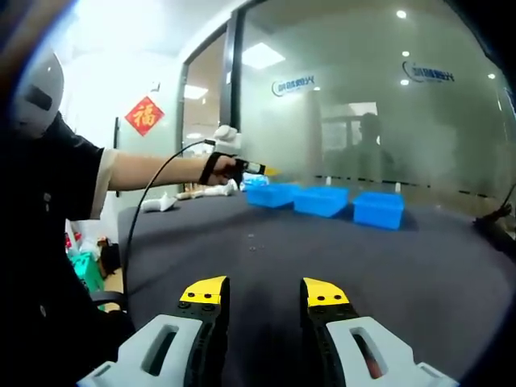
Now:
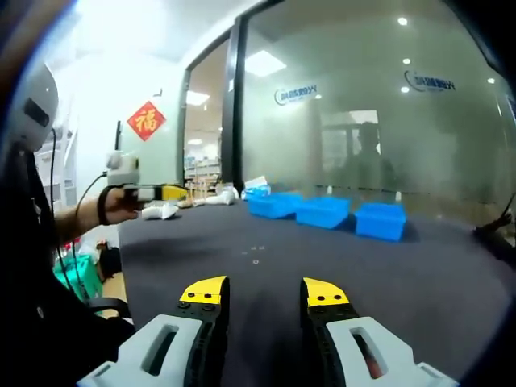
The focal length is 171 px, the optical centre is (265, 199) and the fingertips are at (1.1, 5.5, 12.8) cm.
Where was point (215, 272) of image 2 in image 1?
[215, 267]
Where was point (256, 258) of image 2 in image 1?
[254, 246]
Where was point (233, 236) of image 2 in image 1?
[231, 226]
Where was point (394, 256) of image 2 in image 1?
[393, 246]
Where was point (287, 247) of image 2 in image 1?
[285, 235]
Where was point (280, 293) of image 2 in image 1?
[279, 286]
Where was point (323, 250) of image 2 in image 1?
[321, 238]
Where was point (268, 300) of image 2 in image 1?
[267, 292]
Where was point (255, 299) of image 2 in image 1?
[252, 287]
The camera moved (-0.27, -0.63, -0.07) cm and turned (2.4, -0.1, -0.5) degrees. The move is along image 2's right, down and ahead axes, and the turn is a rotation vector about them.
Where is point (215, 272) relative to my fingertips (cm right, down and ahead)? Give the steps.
Match in image 1: (215, 267)
Lens distortion: small
Without the rotation = (215, 267) rotated by (-2.4, 0.1, 0.5) degrees = (214, 275)
Shift in y = 275 - 272 = 3 px, too small to triangulate
Depth by eye ≈ 22.1 cm
Right of the camera ≈ -7.1 cm
Down from the camera ≈ 10.5 cm
From the fingertips = (right, down, depth) - fingertips = (-7.1, 10.5, 22.1) - (1.1, 5.5, 12.8) = (-8.2, 5.0, 9.3) cm
Between the fingers? no
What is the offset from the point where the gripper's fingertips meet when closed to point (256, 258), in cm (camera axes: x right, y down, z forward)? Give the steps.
Match in image 1: (254, 246)
Lens distortion: small
Without the rotation = (254, 246) rotated by (-2.4, 0.1, 0.5) degrees = (254, 254)
Shift in y = 254 - 258 = -4 px, too small to triangulate
Depth by eye ≈ 27.1 cm
Right of the camera ≈ -1.5 cm
Down from the camera ≈ 9.8 cm
From the fingertips = (right, down, depth) - fingertips = (-1.5, 9.8, 27.1) - (1.1, 5.5, 12.8) = (-2.6, 4.3, 14.3) cm
Between the fingers? no
